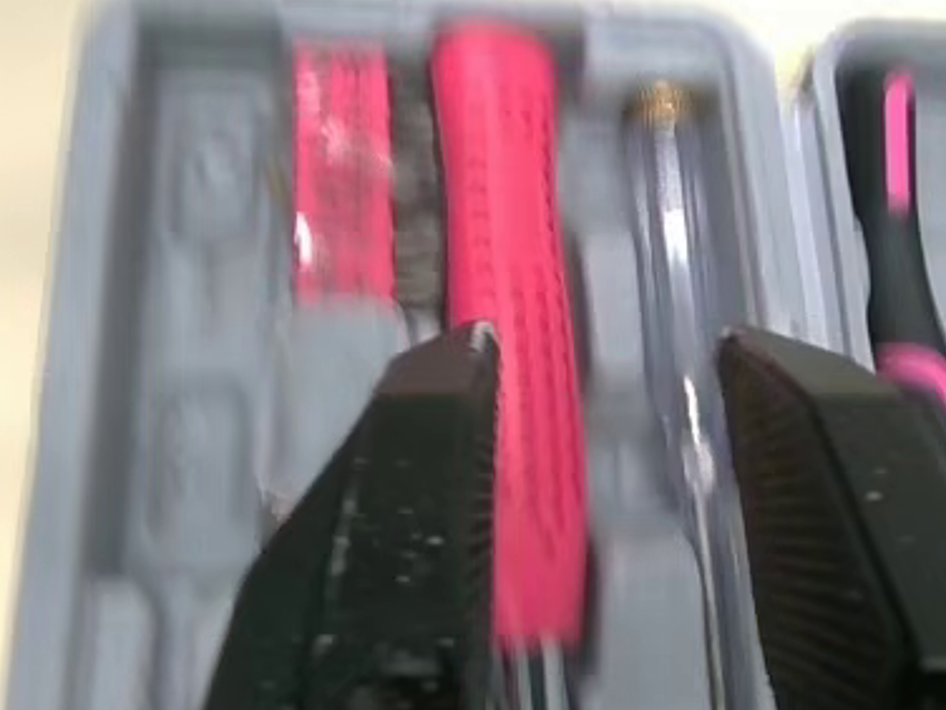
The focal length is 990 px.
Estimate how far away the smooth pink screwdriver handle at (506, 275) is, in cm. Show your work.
True span ≈ 10.5 cm
Edge pixels: (487, 24), (536, 644)
Span in pixels = sqrt((536 - 487)^2 + (644 - 24)^2) = 622 px
Distance from the camera = focal length * true span / span in pixels = 990 * 10.5 / 622 = 16.7 cm
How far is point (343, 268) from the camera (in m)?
0.17
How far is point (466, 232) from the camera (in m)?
0.17
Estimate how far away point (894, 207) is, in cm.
18.4
